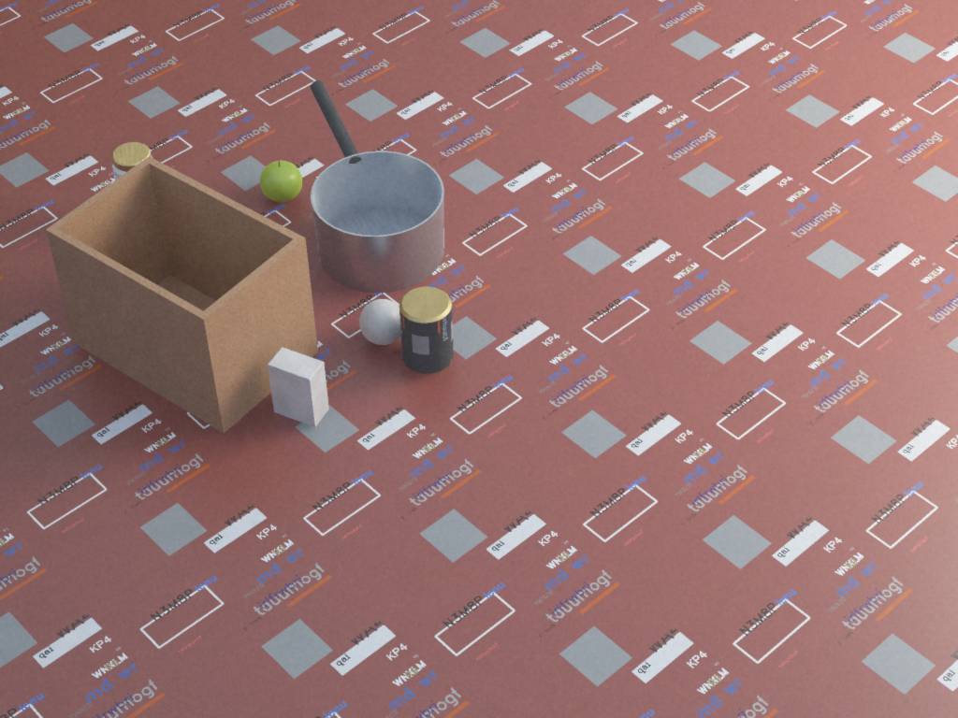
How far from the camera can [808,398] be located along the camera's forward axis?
2.46 meters

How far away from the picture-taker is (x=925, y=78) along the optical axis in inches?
117.45

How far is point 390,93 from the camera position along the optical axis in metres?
2.98

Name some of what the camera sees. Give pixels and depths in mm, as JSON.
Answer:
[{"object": "ball", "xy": [381, 322], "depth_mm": 2498}, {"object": "pot", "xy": [376, 209], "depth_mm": 2754}]

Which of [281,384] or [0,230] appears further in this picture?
[0,230]

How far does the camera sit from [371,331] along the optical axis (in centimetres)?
250.4

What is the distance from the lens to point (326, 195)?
2.68m

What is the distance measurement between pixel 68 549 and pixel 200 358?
304mm

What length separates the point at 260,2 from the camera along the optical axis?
3175 millimetres

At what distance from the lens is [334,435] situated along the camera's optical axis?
242.2 centimetres

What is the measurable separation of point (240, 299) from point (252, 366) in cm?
12.9

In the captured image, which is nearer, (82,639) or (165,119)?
(82,639)

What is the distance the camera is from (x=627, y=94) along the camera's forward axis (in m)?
2.96

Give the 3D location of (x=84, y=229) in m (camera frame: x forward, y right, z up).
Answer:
(2.449, -0.554, 0.182)

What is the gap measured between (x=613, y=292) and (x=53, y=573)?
916mm

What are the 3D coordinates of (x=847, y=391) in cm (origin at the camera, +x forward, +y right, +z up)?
(246.7, 52.1, -4.6)

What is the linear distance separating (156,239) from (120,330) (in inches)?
8.09
